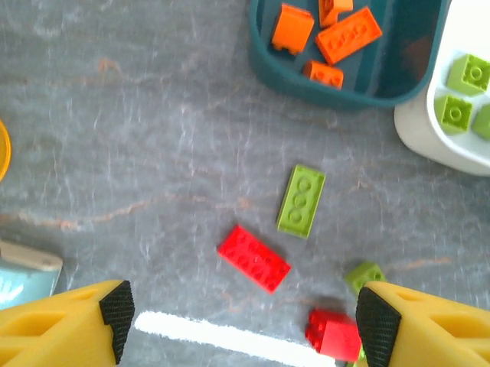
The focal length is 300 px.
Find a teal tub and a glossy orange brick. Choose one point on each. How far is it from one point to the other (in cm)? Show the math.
Teal tub: pixel (385, 74), depth ≈ 30.6 cm
Glossy orange brick: pixel (354, 32), depth ≈ 30.1 cm
Offset across the image ≈ 5.3 cm
Depth offset = 30.6 - 30.1 = 0.5 cm
Total distance = sqrt(offset across the image^2 + depth offset^2) = sqrt(5.3^2 + 0.5^2) = 5.3 cm
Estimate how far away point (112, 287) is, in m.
0.083
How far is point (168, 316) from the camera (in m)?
0.277
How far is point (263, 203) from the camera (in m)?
0.295
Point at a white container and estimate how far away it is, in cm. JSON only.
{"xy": [465, 152], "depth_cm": 25.8}
